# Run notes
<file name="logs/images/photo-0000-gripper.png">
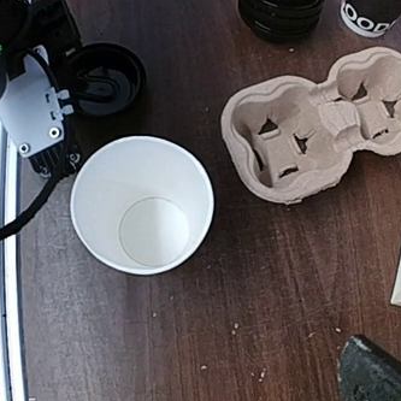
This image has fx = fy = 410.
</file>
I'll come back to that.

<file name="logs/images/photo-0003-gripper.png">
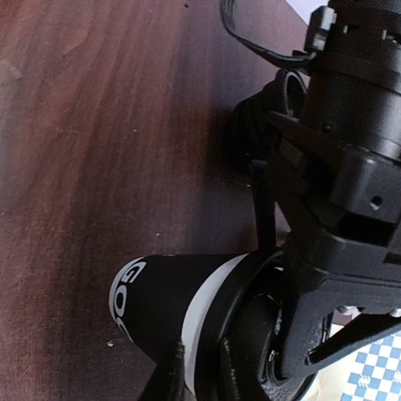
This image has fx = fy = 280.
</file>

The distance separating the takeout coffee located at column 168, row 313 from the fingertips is 28 mm.
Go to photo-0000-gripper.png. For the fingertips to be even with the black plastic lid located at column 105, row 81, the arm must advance 320 mm.
